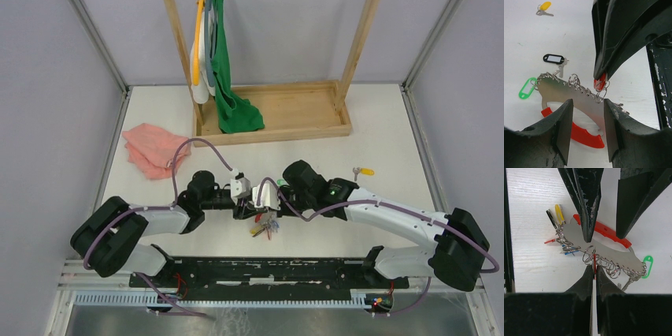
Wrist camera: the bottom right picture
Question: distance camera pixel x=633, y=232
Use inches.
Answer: Depth: 10.1 inches.

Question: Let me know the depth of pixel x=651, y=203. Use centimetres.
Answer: Approximately 10.7 centimetres.

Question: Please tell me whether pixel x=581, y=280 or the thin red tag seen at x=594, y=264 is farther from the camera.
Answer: Probably the thin red tag seen at x=594, y=264.

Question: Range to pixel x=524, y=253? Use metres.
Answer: Depth: 0.231 metres.

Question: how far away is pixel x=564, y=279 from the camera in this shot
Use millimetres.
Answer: Roughly 249 millimetres from the viewpoint.

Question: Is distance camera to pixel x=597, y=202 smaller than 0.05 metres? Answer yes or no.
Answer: no

